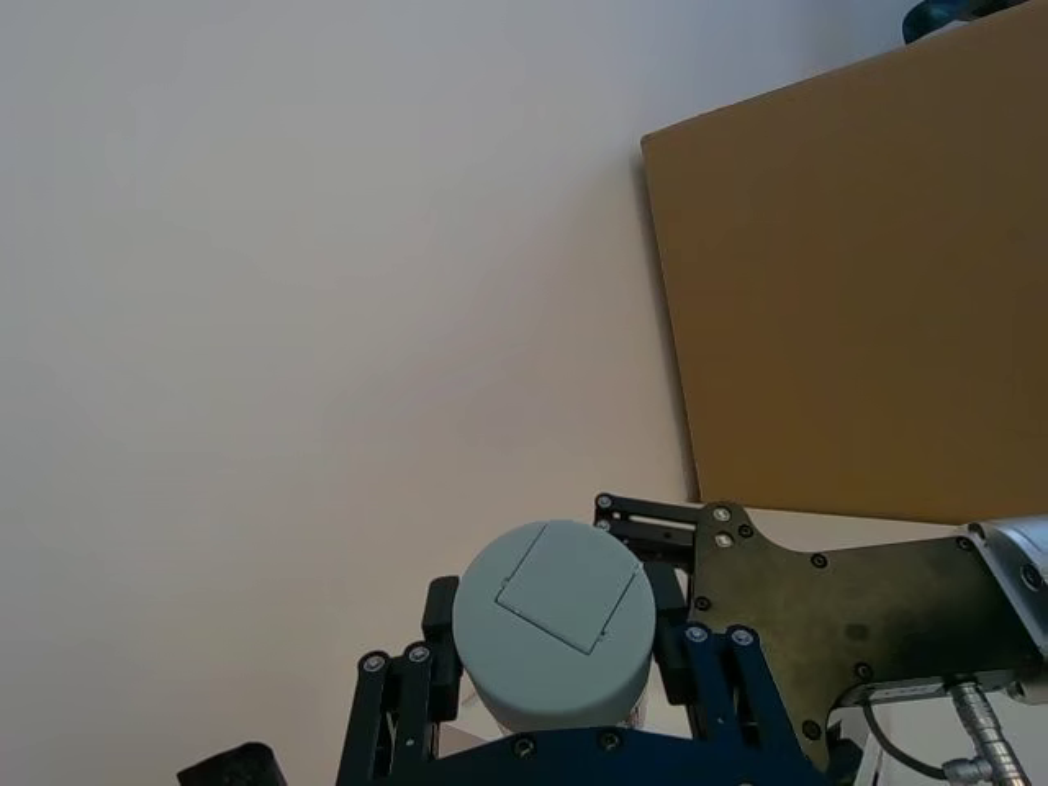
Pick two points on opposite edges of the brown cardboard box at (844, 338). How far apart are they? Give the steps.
Real size ≈ 52.5 cm
Edges: (844, 69), (844, 513)
Apparent size = 513 - 69 = 444 px
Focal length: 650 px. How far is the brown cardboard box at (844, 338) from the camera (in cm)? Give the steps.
Distance from the camera = focal length * real size / apparent size = 650 * 52.5 / 444 = 76.9 cm
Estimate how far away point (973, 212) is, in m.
0.647
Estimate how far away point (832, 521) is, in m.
0.821
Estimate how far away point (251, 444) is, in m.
0.476
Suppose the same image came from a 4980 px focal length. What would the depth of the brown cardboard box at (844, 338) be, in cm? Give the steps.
Distance from the camera = focal length * real size / apparent size = 4980 * 52.5 / 444 = 588.9 cm
